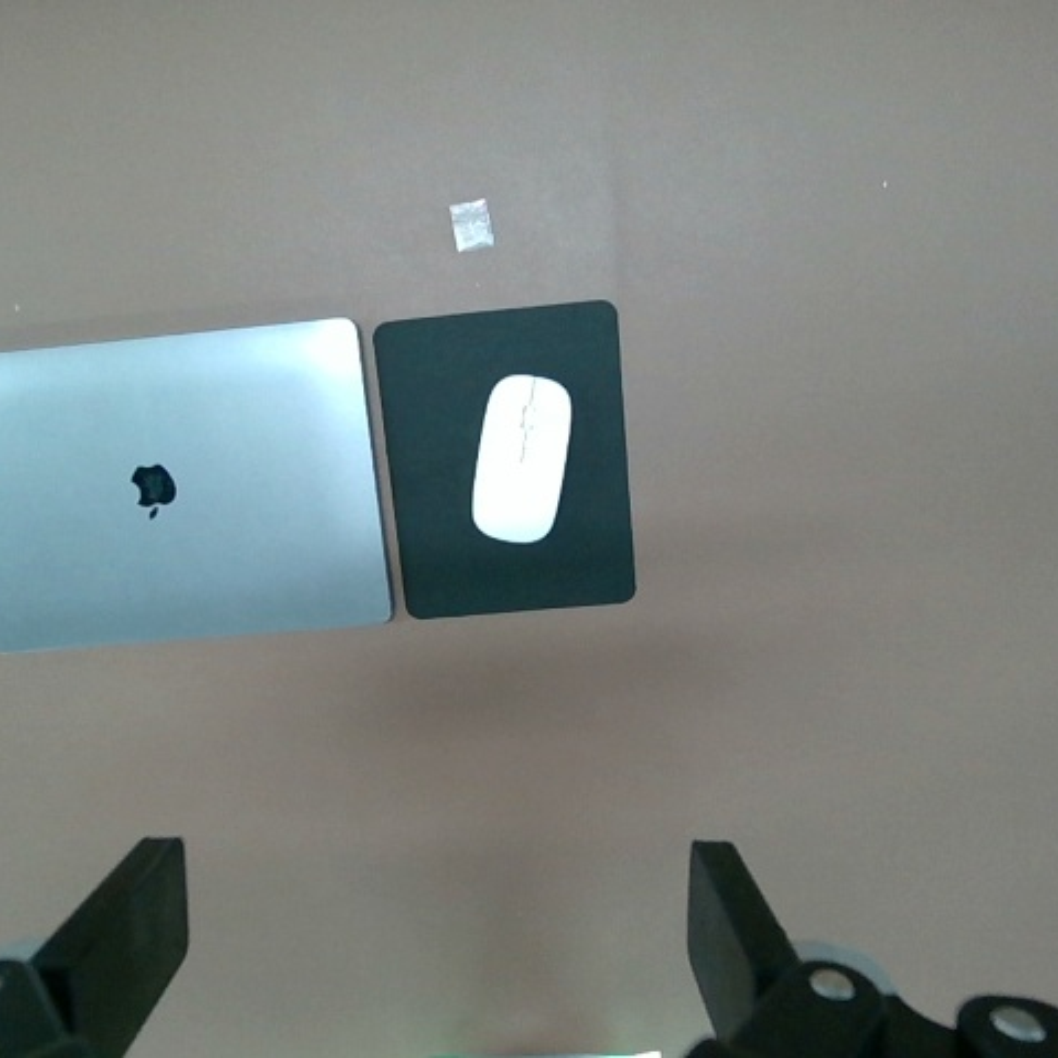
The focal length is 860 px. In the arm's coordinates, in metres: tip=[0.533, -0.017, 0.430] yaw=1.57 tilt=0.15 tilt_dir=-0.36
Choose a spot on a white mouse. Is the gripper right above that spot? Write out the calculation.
White mouse: at (523, 441)
Spot straight below the gripper: (513, 482)
Gap right in the picture ≈ 0.008 m
Gap up in the picture ≈ 0.028 m
Picture right, in the arm's axes = (cos(yaw), sin(yaw)) = (cos(1.57), sin(1.57)) = (0.001, 1.000)
Picture up, in the arm's axes = (-sin(yaw), cos(yaw)) = (-1.000, 0.001)
Move = gap right × picture right + gap up × picture up = 0.008 × (0.001, 1.000) + 0.028 × (-1.000, 0.001) = (-0.028, 0.008) m
Goal = tip + move = (0.533, -0.017) + (-0.028, 0.008) = (0.505, -0.009) m
Length of the move = √((-0.028)² + 0.008²) = 0.029 m
Lined up (within 0.02 m)? 0.029 ≥ 0.02, so no
